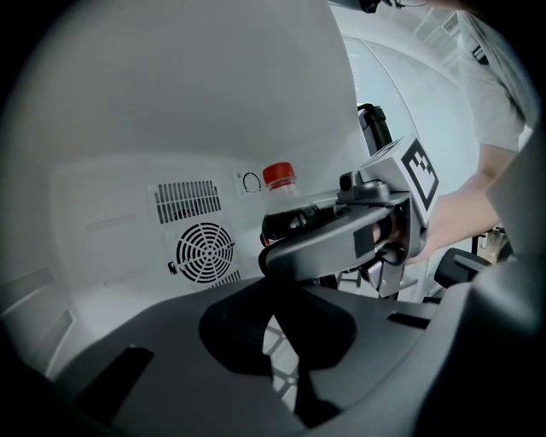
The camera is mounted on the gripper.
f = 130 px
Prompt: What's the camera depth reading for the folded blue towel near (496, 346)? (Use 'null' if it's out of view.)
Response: null

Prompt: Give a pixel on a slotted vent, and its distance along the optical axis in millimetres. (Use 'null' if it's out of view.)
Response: (187, 200), 147 mm

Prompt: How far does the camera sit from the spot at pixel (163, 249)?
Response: about 116 mm

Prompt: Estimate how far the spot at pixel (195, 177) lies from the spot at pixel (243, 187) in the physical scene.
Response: about 86 mm

